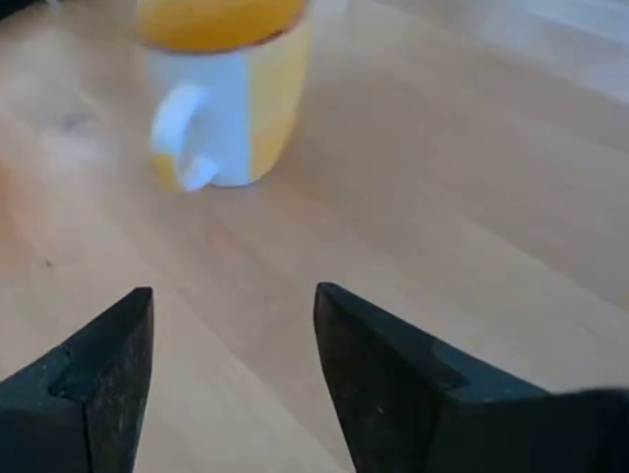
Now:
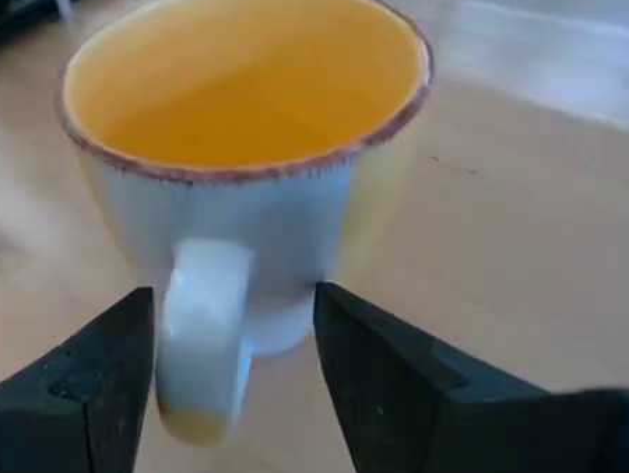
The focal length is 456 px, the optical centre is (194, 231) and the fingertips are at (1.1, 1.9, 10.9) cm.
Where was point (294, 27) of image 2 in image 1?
out of view
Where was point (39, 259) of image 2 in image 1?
[109, 127]
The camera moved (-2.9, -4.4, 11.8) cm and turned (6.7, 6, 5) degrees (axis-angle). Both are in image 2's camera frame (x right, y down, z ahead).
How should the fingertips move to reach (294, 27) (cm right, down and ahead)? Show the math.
Same point in image 1: out of view, so can't triangulate
Estimated depth ~ 13.9 cm
Right of the camera = (x - centre x) * depth / focal length = (294 - 194) * 13.9 / 456 = 3.0 cm
Down from the camera = (y - centre y) * depth / focal length = (27 - 231) * 13.9 / 456 = -6.2 cm
From the fingertips = (right, down, depth) - fingertips = (3.0, -6.2, 13.9) - (1.1, 1.9, 10.9) = (1.9, -8.1, 3.0) cm
Is that point where the fingertips would close? no
